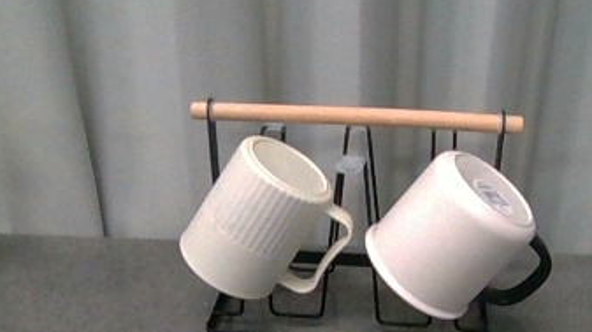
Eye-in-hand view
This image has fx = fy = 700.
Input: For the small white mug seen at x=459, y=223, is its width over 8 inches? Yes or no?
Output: no
